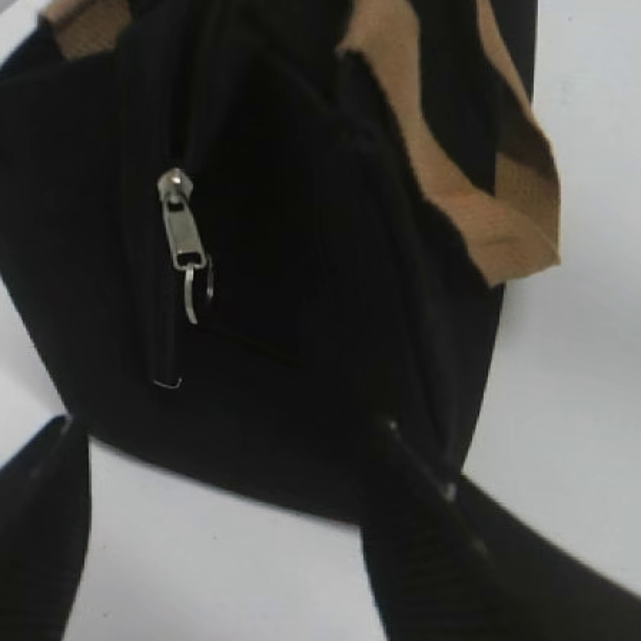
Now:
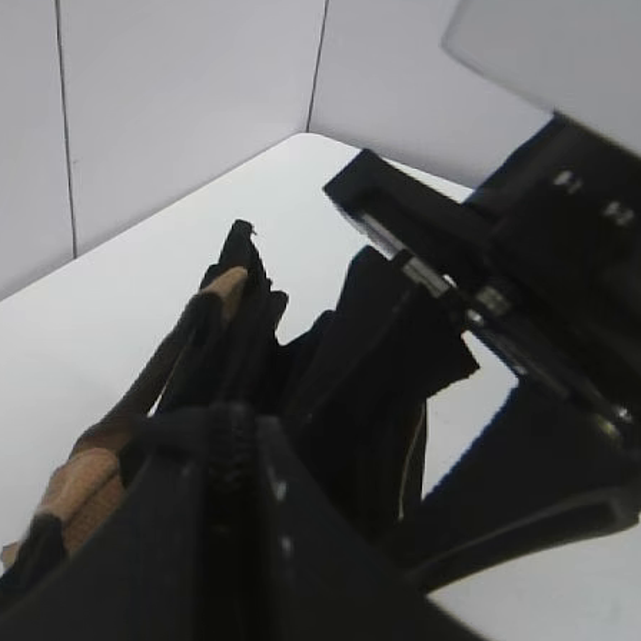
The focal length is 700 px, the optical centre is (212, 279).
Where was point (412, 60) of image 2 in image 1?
out of view
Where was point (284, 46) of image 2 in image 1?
out of view
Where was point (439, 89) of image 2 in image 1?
out of view
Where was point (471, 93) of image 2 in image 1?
out of view
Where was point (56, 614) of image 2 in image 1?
on the gripper
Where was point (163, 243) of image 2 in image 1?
out of view
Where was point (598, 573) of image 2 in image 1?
out of view
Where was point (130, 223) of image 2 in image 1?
out of view
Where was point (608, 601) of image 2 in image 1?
out of view
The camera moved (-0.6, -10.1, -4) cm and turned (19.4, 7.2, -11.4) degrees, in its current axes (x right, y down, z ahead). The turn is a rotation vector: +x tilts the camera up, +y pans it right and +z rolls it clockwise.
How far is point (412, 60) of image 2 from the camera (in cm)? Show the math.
Same point in image 1: out of view, so can't triangulate
Estimated depth ~ 90.0 cm
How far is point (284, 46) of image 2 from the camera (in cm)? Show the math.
Same point in image 1: out of view, so can't triangulate
Estimated depth ~ 85.5 cm
